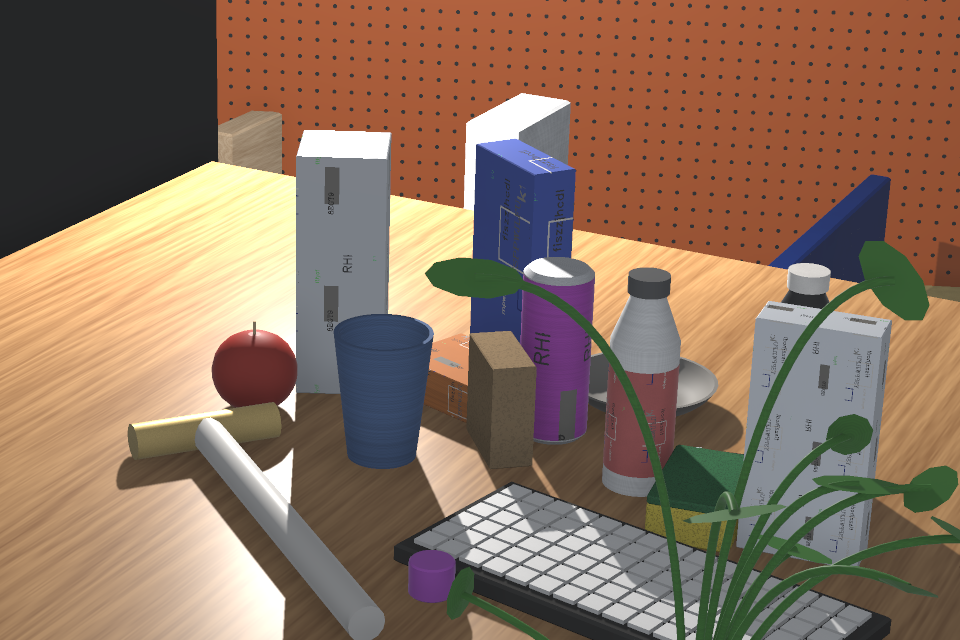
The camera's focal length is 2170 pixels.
<question>I'd like the distance from the camera to the bottle at (651, 378).</question>
<answer>Maybe 1.52 m.</answer>
<question>What's the distance to the box at (805, 415) from the camera position?</question>
<answer>Looks like 1.43 m.</answer>
<question>Between the box at (805, 415) and the keyboard at (608, 573), what's the distance?</question>
<answer>About 0.17 m.</answer>
<question>Using depth, how far is the cylinder at (430, 575) from the spot at (403, 464)?</question>
<answer>Estimated: 0.21 m.</answer>
<question>Which of the spot at (816, 622) and the spot at (286, 198) is at the greater distance from the camera?</question>
<answer>It would be the spot at (286, 198).</answer>
<question>For my depth test, please say which of the spot at (667, 222) and the cylinder at (430, 575) is the farther object.</question>
<answer>I think the spot at (667, 222).</answer>
<question>farther from camera: the spot at (403, 464) than the spot at (185, 43)?</question>
<answer>no</answer>
<question>Which is the far one, the spot at (611, 69) or the keyboard at (608, 573)?</question>
<answer>The spot at (611, 69), I'd say.</answer>
